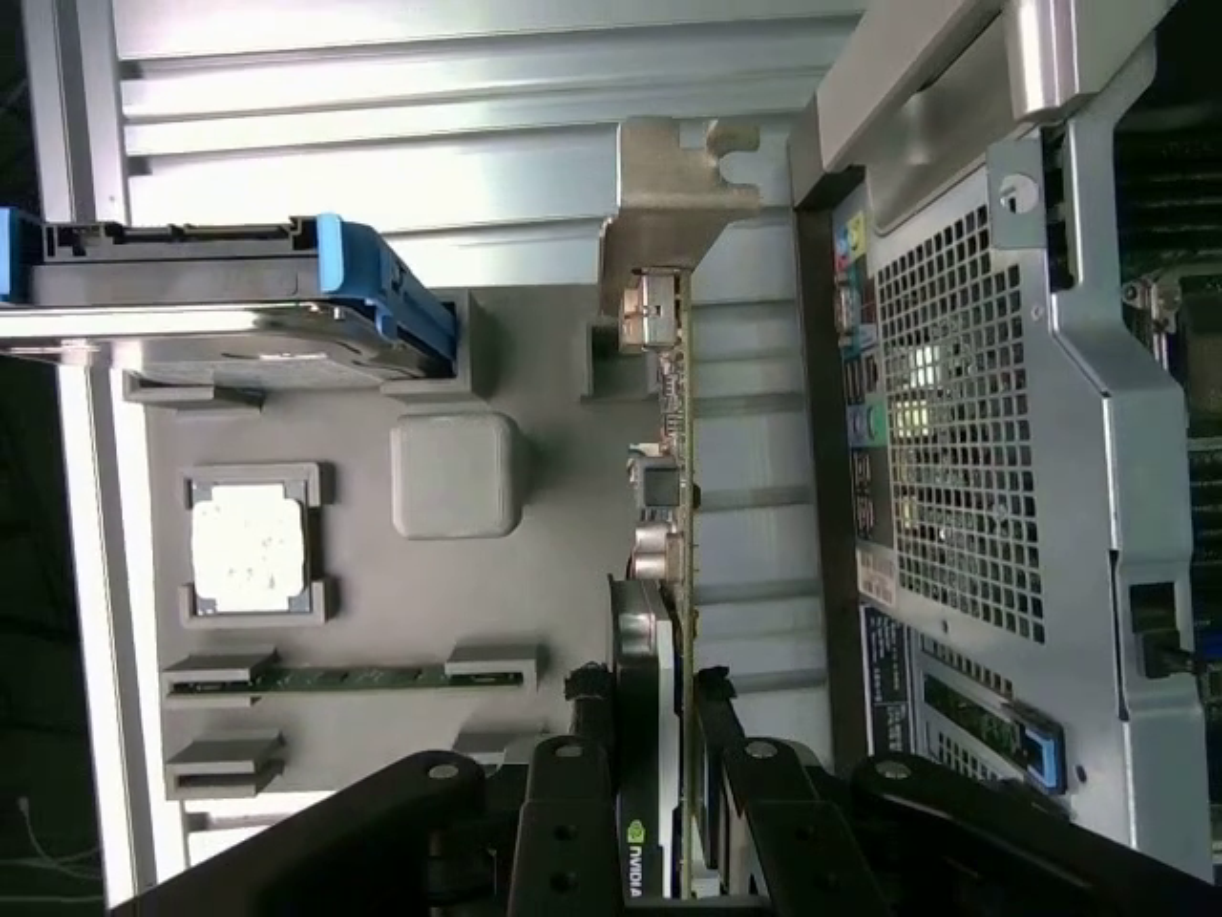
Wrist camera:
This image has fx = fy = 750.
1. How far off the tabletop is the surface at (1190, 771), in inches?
Around 6.6 in.
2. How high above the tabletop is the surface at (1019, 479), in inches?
Around 5.3 in.
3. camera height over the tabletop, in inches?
Around 12.6 in.
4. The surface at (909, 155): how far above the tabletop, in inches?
Around 2.5 in.
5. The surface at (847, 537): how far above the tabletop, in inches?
Around 0.6 in.
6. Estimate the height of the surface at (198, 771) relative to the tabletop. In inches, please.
Around 1.2 in.
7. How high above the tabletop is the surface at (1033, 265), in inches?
Around 5.8 in.
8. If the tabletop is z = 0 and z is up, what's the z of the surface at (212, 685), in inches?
Around 1.1 in.
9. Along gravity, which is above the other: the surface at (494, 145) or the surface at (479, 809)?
The surface at (479, 809).
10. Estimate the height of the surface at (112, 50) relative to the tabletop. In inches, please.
Around 0.0 in.
